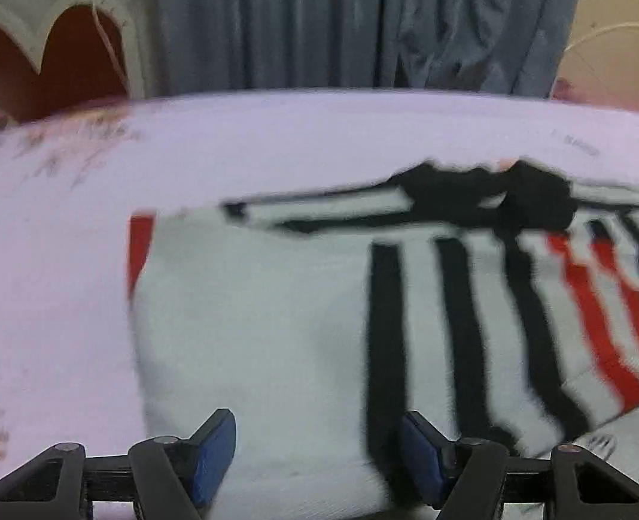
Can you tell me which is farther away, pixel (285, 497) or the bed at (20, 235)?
bed at (20, 235)
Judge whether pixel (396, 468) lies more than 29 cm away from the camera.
Nope.
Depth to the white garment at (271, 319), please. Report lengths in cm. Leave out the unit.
20.8
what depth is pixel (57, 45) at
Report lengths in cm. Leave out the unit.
123.0
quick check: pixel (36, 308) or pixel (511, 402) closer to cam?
pixel (511, 402)
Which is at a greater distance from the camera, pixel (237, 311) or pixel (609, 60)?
pixel (609, 60)
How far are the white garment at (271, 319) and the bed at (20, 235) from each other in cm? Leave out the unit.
21.7
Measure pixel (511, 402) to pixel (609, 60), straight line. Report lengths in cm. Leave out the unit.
193.6
